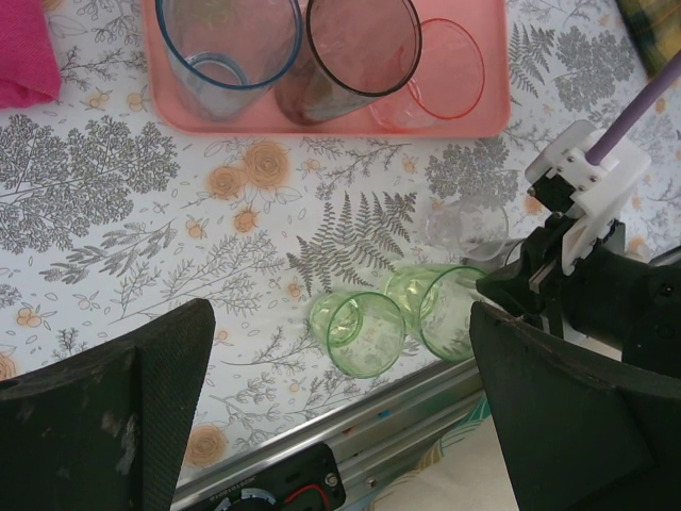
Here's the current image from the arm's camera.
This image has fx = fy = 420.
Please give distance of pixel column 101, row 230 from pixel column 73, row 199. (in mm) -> 32 mm
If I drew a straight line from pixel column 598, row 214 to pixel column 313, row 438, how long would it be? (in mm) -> 331 mm
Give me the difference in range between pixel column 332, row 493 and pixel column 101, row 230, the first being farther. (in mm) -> 75 mm
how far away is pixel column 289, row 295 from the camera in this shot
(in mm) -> 406 mm
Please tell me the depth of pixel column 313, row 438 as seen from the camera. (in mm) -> 421 mm
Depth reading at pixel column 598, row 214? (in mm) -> 220 mm
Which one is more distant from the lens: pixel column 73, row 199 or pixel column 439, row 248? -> pixel column 439, row 248
